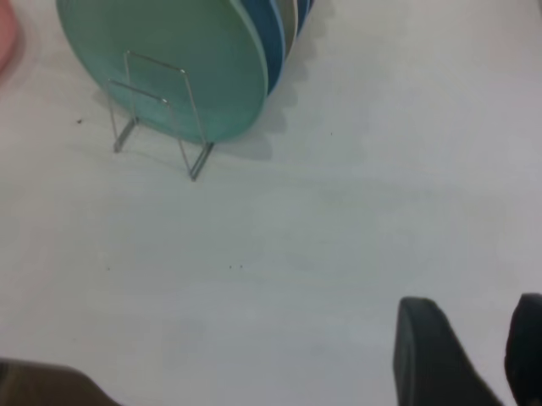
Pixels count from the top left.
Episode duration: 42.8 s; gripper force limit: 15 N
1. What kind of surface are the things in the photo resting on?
They are on a plain, whitish flat surface with a few small dark specks.
2. Q: distance between the rack at pixel (162, 111) and the spot at pixel (493, 364) (cm)? Roughly is fine. Say it as you would aloud.
Thirty-eight centimetres.
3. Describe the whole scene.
A wire rack at the top holds a row of upright plates, with a green one in front and blue and pale ones behind it. Part of a reddish-pink object shows at the left edge, and a dark brown object pokes in at the bottom left. Two black gripper fingers reach in at the lower right, and the middle of the pale surface is mostly empty.
4. Of the two, the spot at pixel (352, 359) and the rack at pixel (162, 111), which is closest to the camera?
The spot at pixel (352, 359).
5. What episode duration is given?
The episode duration is 42.8 s.
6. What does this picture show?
It shows a pale surface seen from above, with green and blue plates standing in a wire rack near the top and dark gripper fingers at the lower right.
7. So how far away from us is the spot at pixel (538, 55) in this picture (cm)? Roughly is fine. Say it as you would aloud.
Sixty-one centimetres.
8. Tell me the distance from the viewpoint to the spot at pixel (292, 242). (in cm) Roughly is fine. Say it as you would aloud.
Forty-seven centimetres.
